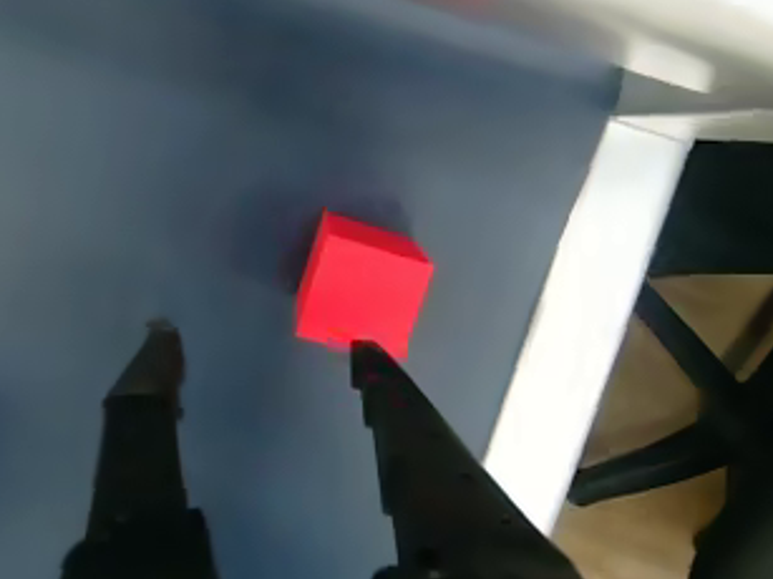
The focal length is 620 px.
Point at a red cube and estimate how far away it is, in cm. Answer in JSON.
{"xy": [363, 285], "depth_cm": 16.5}
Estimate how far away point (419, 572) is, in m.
0.084
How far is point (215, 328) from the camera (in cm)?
20.1
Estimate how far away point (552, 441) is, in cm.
21.1
